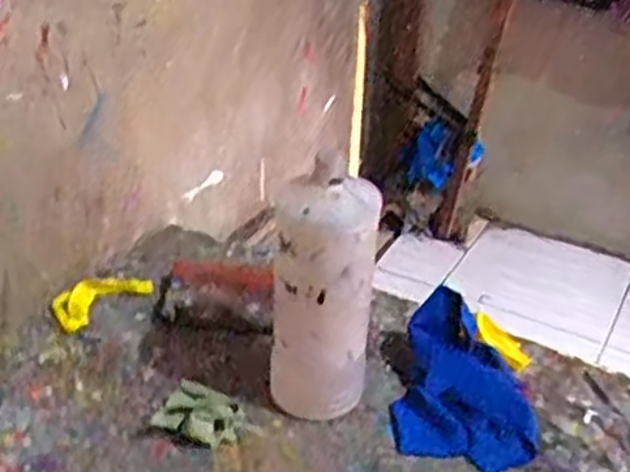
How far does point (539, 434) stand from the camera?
745mm

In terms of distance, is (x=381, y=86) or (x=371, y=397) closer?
(x=371, y=397)

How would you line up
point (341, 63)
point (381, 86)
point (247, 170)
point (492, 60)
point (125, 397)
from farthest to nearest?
point (381, 86)
point (492, 60)
point (341, 63)
point (247, 170)
point (125, 397)

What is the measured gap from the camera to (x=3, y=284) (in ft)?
2.70

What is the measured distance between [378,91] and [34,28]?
4.477 ft

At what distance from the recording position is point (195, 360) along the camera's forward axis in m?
0.80

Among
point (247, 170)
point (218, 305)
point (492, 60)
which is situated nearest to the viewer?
point (218, 305)

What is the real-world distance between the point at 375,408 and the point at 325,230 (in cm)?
20.9

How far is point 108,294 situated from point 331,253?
0.31m

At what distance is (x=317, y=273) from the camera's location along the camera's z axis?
668mm

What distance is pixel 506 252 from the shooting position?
2370 millimetres

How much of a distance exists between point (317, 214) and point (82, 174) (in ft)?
1.15

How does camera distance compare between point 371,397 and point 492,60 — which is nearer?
point 371,397

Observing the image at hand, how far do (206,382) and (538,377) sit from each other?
31.1cm

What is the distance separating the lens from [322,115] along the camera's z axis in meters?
1.34

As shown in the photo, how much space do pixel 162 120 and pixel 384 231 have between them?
143.4 centimetres

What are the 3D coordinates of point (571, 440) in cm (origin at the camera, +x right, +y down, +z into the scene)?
(22.2, 17.7, 74.0)

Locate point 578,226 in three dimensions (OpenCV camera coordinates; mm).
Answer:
(731, -27, 2372)

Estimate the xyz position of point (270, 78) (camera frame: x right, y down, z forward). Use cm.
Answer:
(-6.0, -21.2, 115.8)

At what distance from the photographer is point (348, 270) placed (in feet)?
2.19

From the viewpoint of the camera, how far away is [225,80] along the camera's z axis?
1.05 m

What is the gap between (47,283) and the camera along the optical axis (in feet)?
2.87

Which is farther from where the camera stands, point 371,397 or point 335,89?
point 335,89
